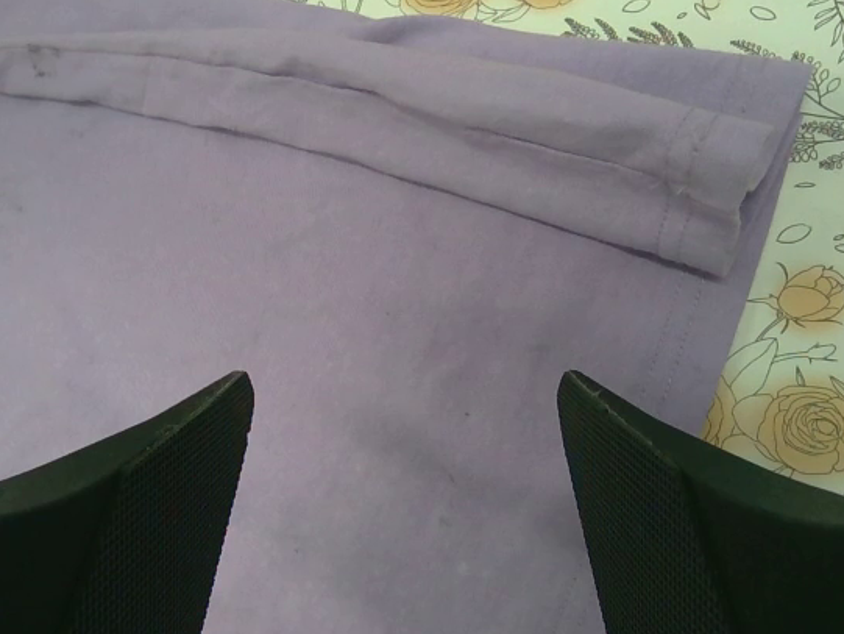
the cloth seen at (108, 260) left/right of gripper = Left
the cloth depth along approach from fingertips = 10.8 cm
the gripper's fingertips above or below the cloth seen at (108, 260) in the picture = Below
